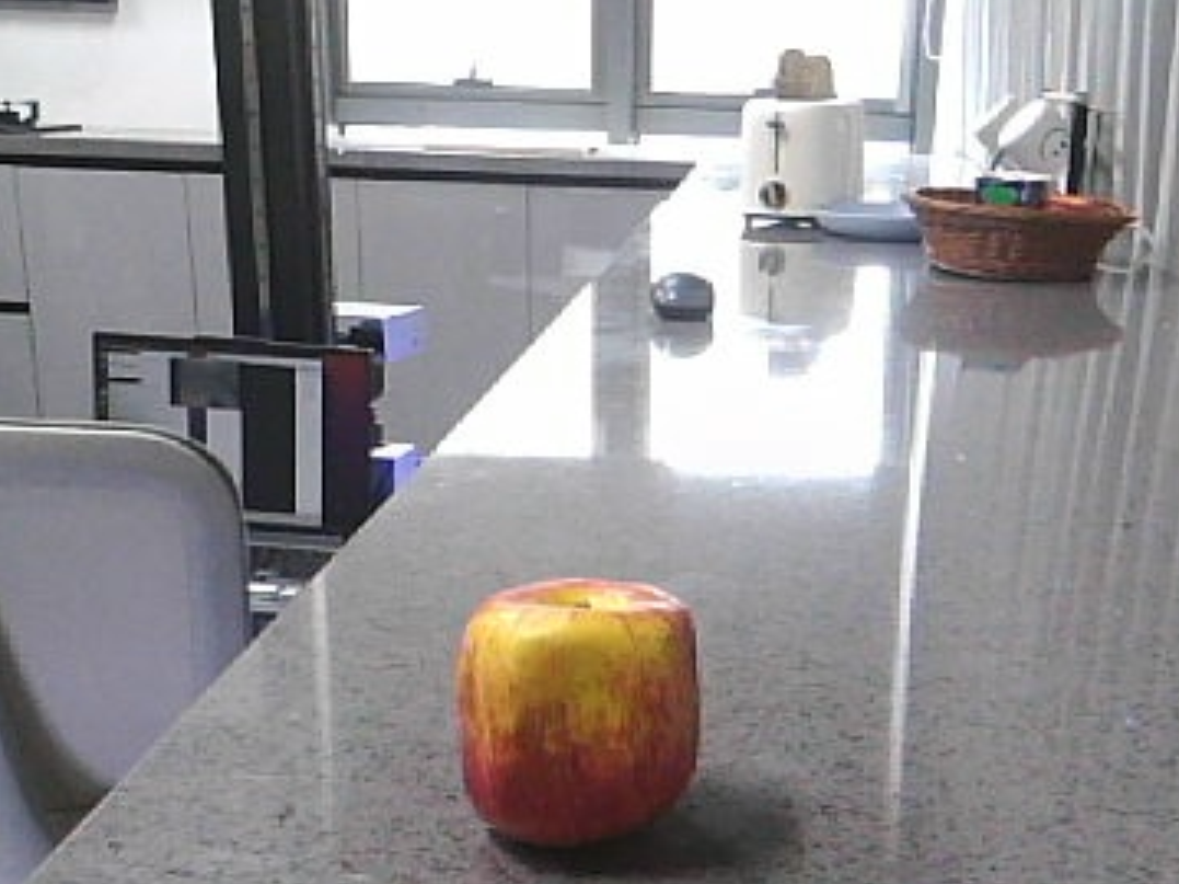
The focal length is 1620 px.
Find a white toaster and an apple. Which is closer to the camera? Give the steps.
White toaster: at (802, 156), depth ≈ 217.2 cm
Apple: at (582, 714), depth ≈ 41.9 cm
Compare the depths: 41.9 < 217.2
Closer to the camera: apple
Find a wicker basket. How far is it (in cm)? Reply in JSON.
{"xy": [1019, 234], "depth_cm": 167.4}
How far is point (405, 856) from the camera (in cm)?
44.3
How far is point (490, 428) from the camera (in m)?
0.968
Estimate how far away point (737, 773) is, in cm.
50.4
